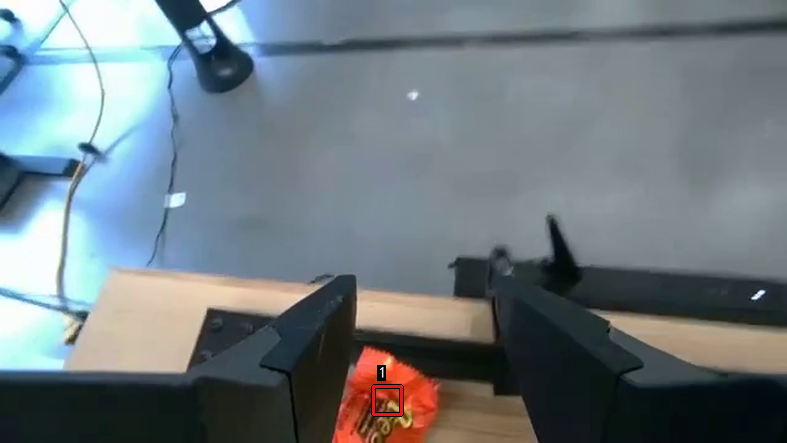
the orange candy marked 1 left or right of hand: Left
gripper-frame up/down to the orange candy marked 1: Down 11.6 cm
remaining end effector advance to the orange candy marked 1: 8.2 cm
